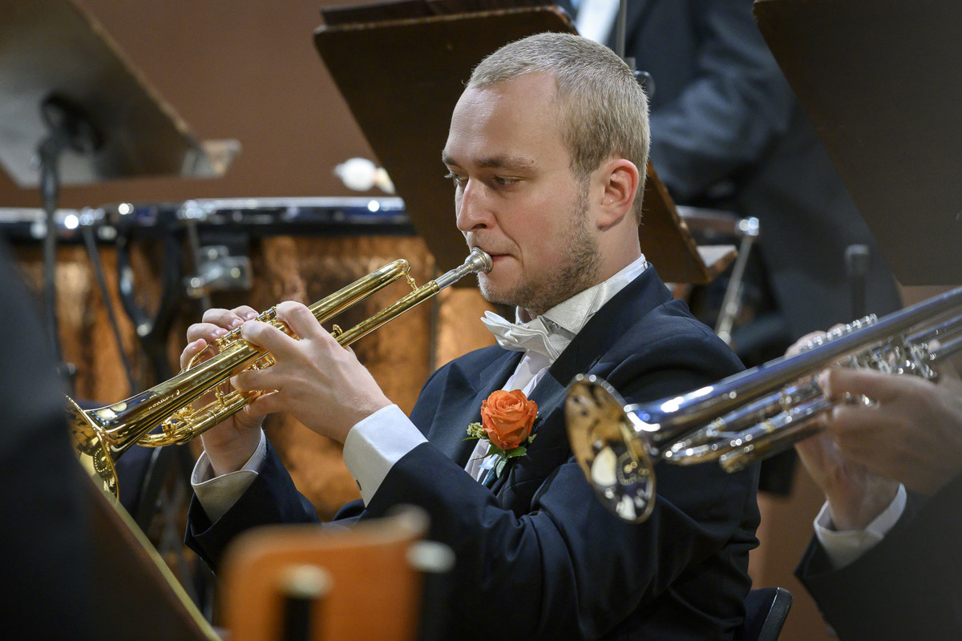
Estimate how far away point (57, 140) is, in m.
6.755
